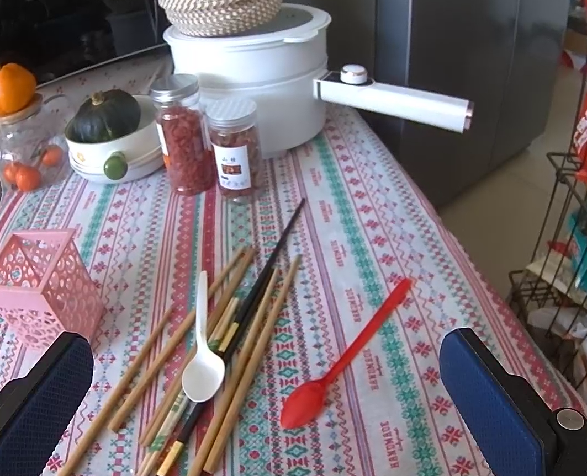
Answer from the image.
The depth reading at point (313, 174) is 54.6 cm.
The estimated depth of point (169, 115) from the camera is 44.9 cm.
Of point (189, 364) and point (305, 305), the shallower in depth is point (189, 364).
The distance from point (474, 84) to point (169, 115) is 64.8 cm.
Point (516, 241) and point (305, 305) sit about 73.9 cm from each other.
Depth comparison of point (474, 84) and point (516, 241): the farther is point (516, 241).
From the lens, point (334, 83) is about 51.2 cm away.
